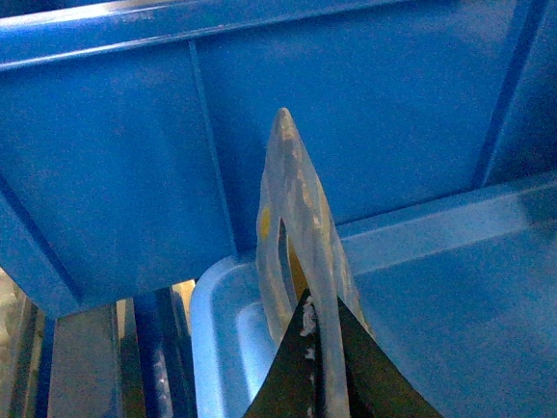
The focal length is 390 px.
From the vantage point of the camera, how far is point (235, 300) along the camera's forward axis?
0.243m

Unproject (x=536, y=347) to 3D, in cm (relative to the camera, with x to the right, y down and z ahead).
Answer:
(14.7, 7.9, 21.8)

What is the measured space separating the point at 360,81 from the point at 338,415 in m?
0.173

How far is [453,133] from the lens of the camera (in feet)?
0.825

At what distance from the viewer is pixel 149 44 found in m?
0.153

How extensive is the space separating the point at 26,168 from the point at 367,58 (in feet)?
0.560

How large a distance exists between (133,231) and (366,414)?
18.2 centimetres

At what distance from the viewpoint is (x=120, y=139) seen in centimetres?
18.1

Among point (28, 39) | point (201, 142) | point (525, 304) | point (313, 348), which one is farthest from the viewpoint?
point (525, 304)

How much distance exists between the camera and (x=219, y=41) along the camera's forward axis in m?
0.167

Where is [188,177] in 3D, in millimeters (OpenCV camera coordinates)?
(-47, -17, 205)

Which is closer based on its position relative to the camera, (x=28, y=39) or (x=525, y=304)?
(x=28, y=39)

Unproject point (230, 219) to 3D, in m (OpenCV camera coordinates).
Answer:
(-0.028, 0.006, 0.233)

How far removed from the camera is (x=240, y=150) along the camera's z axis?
20.6 centimetres

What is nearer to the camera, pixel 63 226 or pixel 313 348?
pixel 313 348

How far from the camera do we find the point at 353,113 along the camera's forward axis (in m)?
0.215

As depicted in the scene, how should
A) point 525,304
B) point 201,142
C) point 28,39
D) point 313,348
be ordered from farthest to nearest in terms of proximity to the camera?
point 525,304
point 201,142
point 28,39
point 313,348

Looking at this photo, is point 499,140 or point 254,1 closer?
point 254,1

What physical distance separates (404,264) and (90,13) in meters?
0.231

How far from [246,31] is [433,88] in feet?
0.382

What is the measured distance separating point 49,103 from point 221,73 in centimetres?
7.3

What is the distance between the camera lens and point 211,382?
19.3cm

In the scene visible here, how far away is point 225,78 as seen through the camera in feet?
0.586
